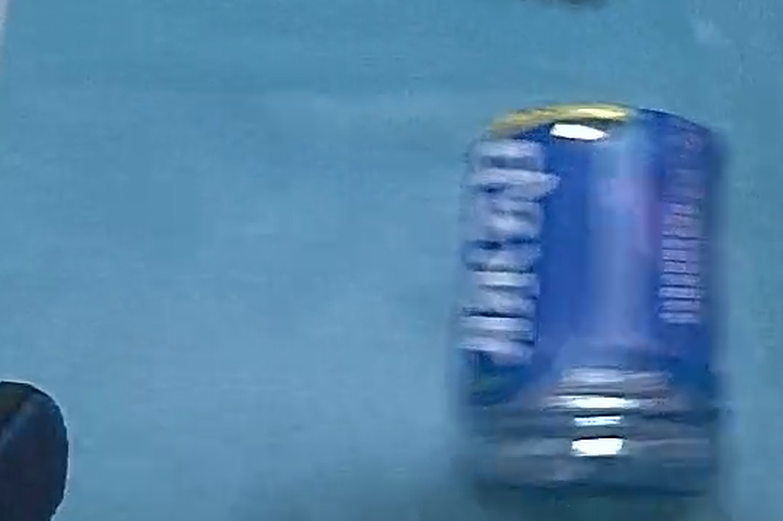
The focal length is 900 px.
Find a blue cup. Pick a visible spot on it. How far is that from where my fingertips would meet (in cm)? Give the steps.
Where the fingertips would meet: at (445, 375), depth ≈ 13.1 cm
Blue cup: at (593, 311), depth ≈ 18.6 cm
Ahead = object depth - fingertip depth = 18.6 - 13.1 = 5.5 cm
Right of the fingertips ≈ 3.1 cm
Down from the fingertips ≈ 0.1 cm
Total distance = √(ahead² + right² + down²) = √(5.5² + 3.1² + 0.1²) = 6.3 cm
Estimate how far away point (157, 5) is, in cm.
27.7
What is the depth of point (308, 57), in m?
0.272
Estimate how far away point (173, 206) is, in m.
0.252
